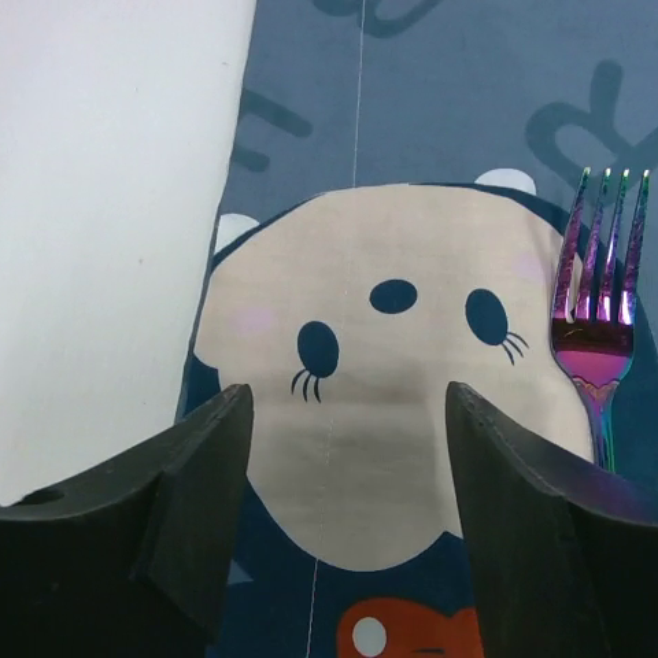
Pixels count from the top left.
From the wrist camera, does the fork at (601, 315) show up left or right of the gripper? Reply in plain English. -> The fork at (601, 315)? right.
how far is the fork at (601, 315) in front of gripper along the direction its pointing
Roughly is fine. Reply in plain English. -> It's 3 centimetres.
